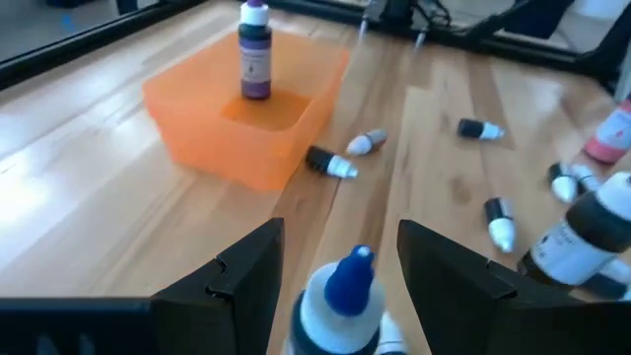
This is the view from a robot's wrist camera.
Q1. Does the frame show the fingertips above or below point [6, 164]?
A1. below

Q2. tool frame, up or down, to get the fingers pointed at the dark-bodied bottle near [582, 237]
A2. down

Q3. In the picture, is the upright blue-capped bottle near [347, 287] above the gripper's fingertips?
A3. no

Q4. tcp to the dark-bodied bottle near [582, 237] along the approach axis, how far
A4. 71 millimeters

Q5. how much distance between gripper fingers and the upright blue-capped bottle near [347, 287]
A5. 19 millimeters

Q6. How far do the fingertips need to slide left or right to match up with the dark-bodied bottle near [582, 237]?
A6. right: 149 millimeters

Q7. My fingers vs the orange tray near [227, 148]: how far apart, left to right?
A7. left: 80 millimeters

